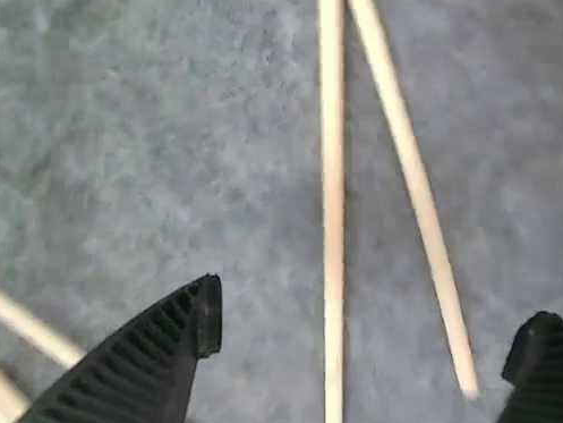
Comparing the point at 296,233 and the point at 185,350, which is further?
the point at 296,233

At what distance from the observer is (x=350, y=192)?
153mm

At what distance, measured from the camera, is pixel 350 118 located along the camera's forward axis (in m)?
0.15

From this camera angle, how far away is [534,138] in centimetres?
15.3

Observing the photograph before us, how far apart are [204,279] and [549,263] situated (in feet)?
0.35

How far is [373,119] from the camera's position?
0.15 m

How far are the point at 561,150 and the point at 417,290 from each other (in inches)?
2.31

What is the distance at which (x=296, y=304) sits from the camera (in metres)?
0.16

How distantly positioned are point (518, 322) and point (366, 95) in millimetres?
86

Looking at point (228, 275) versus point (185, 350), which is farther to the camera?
point (228, 275)

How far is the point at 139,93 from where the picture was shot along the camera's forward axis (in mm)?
144

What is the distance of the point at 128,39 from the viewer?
141 mm

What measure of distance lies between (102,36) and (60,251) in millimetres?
64

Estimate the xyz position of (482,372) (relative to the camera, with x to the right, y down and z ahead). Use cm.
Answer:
(6.5, 5.2, 16.8)

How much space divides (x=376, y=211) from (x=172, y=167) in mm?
62

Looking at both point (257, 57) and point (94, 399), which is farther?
point (257, 57)

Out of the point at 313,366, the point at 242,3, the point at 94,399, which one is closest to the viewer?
the point at 94,399

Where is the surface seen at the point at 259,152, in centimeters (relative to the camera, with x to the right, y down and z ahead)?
(-0.6, -1.7, 14.9)

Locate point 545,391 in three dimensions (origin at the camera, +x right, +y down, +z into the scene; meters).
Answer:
(0.044, 0.030, 0.087)

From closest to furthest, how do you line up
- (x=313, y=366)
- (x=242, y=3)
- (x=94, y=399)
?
(x=94, y=399)
(x=242, y=3)
(x=313, y=366)

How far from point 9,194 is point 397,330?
0.411 feet

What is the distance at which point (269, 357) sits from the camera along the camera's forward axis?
16.4 centimetres

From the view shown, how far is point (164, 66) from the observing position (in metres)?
0.14
